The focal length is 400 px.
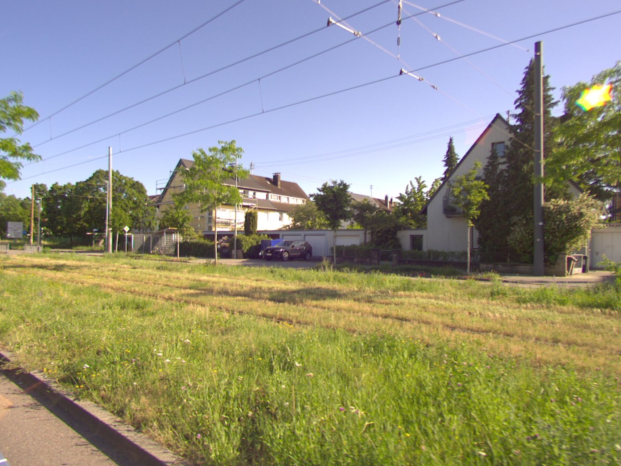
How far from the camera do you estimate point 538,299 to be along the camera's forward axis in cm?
933

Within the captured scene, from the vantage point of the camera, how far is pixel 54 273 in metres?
16.5

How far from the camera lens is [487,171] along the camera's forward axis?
26.2m

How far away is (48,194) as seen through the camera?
210 ft

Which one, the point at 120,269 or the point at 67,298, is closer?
the point at 67,298

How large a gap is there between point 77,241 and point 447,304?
7590 centimetres

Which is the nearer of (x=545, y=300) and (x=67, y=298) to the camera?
(x=67, y=298)

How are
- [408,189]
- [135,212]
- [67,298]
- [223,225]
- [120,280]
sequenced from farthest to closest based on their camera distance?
[135,212], [223,225], [408,189], [120,280], [67,298]

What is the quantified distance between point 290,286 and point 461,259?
13.3m

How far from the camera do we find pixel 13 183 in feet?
35.8

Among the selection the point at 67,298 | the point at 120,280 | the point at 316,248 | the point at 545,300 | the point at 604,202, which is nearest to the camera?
the point at 67,298

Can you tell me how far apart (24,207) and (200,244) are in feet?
189

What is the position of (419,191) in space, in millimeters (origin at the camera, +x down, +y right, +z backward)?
(-4300, 11472, -42947)

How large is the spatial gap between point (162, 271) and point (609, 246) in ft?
88.1

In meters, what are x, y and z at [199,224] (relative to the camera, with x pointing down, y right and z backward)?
(-1.06, -13.68, -47.64)

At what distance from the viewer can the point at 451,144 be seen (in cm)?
4953

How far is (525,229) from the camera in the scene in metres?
20.2

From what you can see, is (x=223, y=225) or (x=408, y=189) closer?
(x=408, y=189)

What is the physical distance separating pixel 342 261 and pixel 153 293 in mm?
17674

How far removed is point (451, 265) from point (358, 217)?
23.4 ft

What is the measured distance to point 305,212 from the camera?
5042cm

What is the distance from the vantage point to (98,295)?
902cm

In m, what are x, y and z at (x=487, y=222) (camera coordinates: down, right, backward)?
(-0.55, 9.32, -21.74)
